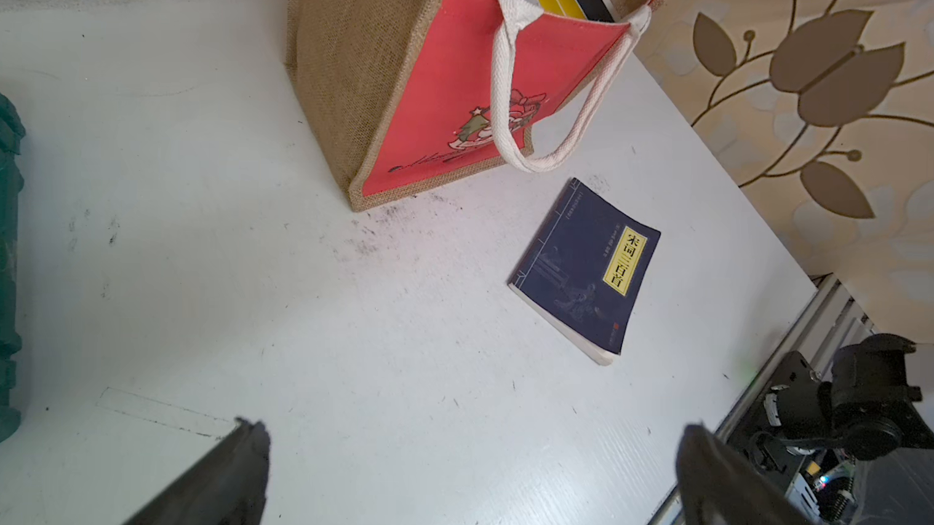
**Question:** which one is more distant the navy book at (583, 267) or the bag
**Answer:** The navy book

**Question:** what is distance of the yellow label at (620, 269) to the camera
Report lengths in millimeters.
**Answer:** Approx. 488 mm

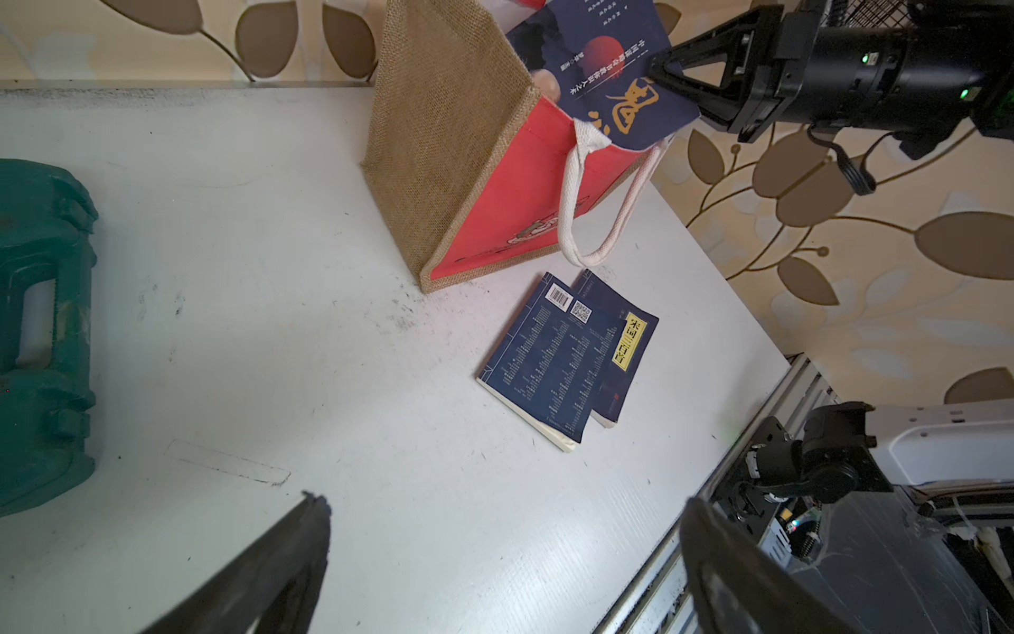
**Question:** which one is more distant the yellow label at (635, 324) or the bag at (484, 170)
**Answer:** The yellow label

**Question:** what is distance of the navy book at (547, 362) to the camera
Report lengths in millimeters.
**Answer:** Approx. 422 mm

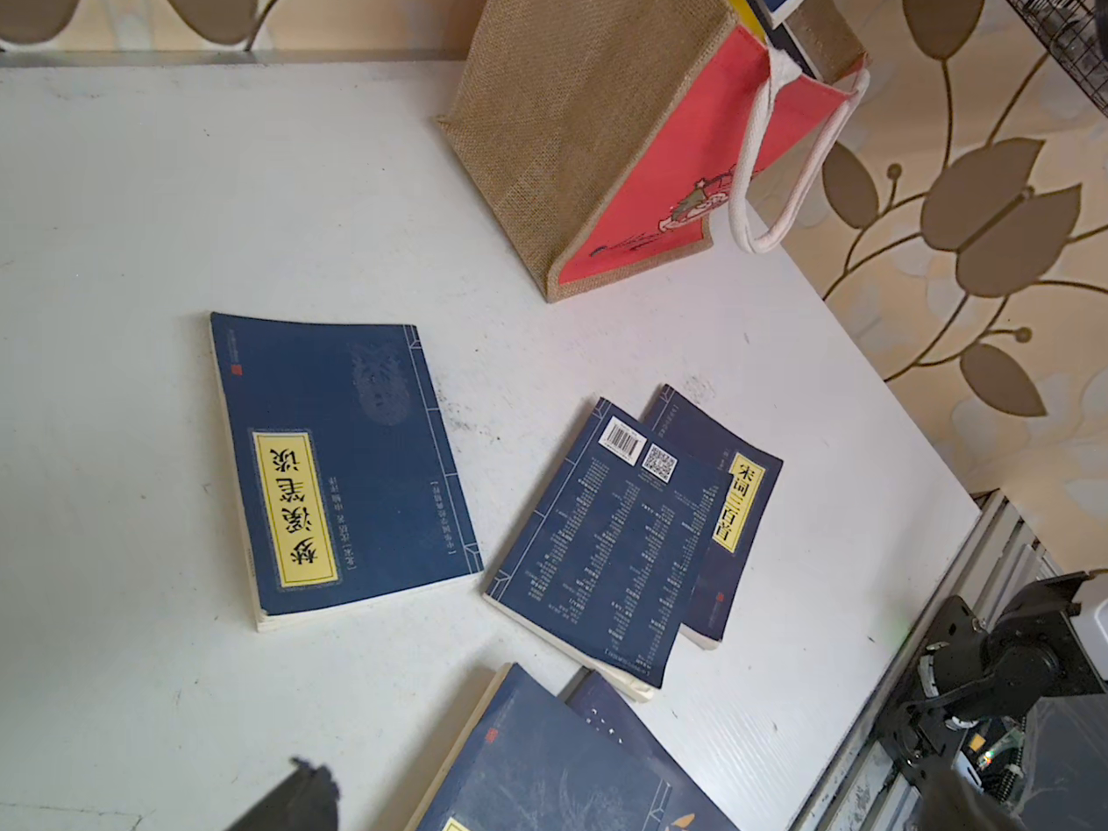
**Question:** which one is more distant the dark book at (353, 500) or the canvas bag
**Answer:** The canvas bag

**Question:** what is distance of the yellow label at (301, 529) to the camera
Report lengths in millimeters.
**Answer:** Approx. 338 mm

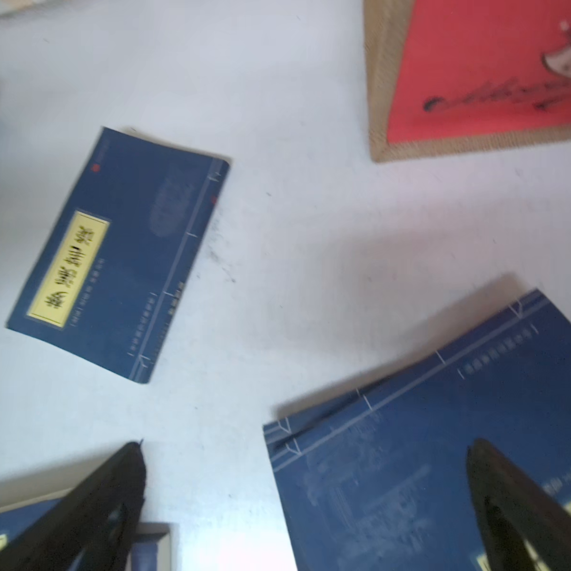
**Question:** which one is more distant the navy book at (517, 385) or the yellow label at (70, 266)
**Answer:** The yellow label

